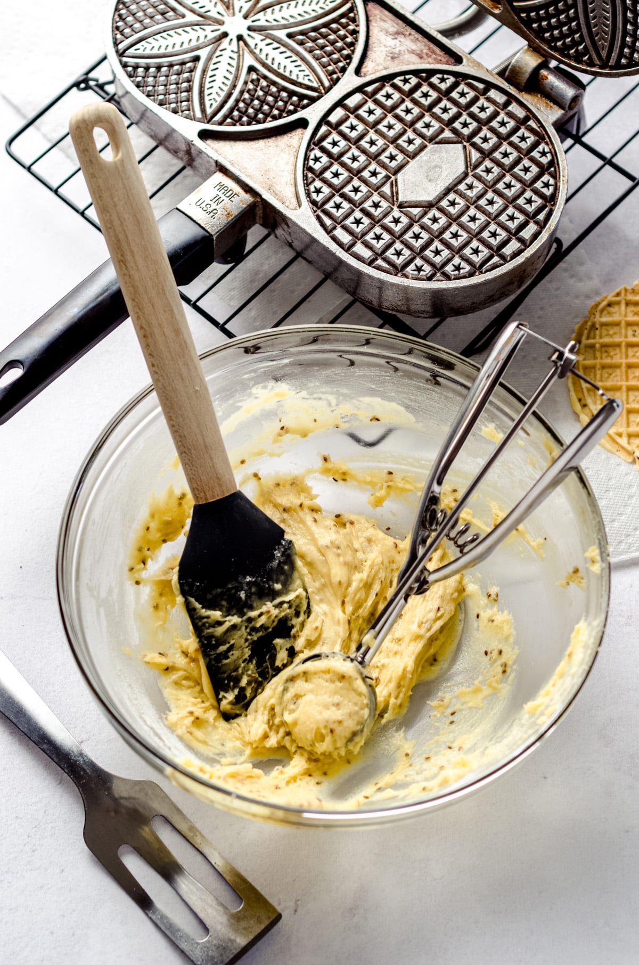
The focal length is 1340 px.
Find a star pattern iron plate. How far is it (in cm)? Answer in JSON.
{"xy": [470, 201], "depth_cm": 65.0}
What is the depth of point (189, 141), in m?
0.663
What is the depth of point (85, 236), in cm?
73.1
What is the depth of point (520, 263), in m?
0.635
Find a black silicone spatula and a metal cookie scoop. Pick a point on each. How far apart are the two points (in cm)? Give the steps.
Black silicone spatula: pixel (224, 518), depth ≈ 58.3 cm
Metal cookie scoop: pixel (448, 521), depth ≈ 54.7 cm
Gap in the image plane ≈ 9.4 cm
Depth gap = 58.3 - 54.7 = 3.6 cm
Straight-line distance = √(gap in the image plane² + depth gap²) = √(9.4² + 3.6²) = 10.1 cm
